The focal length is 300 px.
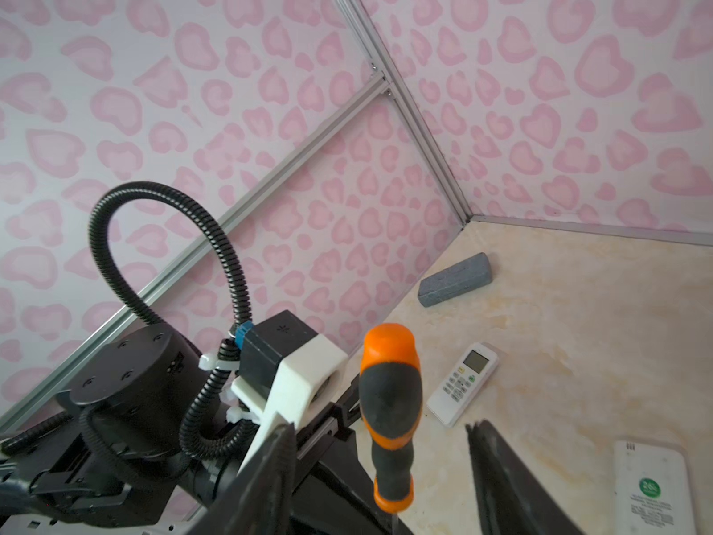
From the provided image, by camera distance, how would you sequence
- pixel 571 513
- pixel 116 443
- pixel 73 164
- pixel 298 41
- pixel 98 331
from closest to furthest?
1. pixel 116 443
2. pixel 571 513
3. pixel 73 164
4. pixel 98 331
5. pixel 298 41

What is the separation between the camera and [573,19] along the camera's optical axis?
1.206ft

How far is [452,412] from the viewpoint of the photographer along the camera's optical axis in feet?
1.443

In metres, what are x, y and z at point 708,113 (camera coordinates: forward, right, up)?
(0.318, 0.411, 0.169)

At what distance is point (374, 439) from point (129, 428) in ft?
0.472

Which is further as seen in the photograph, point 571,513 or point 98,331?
point 98,331

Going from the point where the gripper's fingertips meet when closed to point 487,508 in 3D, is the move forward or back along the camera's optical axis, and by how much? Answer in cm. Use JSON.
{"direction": "back", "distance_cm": 1.8}

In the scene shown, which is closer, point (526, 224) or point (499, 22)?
point (499, 22)

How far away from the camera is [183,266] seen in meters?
0.599

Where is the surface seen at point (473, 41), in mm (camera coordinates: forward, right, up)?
(494, 199, 358)

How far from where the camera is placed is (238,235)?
65.7cm

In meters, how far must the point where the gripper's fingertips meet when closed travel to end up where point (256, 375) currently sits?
0.077

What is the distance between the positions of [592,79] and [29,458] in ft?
2.232

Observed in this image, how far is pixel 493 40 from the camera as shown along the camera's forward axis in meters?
0.467

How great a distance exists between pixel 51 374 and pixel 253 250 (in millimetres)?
388

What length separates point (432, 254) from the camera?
0.846 metres

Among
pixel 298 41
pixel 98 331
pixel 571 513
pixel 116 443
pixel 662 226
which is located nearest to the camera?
pixel 116 443

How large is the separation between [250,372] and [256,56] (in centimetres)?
64.6

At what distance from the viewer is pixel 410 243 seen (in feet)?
2.667

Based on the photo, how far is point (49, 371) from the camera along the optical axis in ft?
1.932

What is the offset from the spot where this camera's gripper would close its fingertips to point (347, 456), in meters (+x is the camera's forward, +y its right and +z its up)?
(0.084, -0.011, -0.054)

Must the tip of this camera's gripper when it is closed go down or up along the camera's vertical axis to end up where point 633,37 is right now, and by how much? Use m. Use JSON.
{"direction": "up", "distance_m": 0.307}

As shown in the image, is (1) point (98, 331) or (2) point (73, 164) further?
(1) point (98, 331)

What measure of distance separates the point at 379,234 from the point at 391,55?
1.244 feet

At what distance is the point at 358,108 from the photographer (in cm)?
65.8

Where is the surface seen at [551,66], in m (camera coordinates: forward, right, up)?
(0.421, 0.290, 0.278)

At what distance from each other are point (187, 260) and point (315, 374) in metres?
0.558
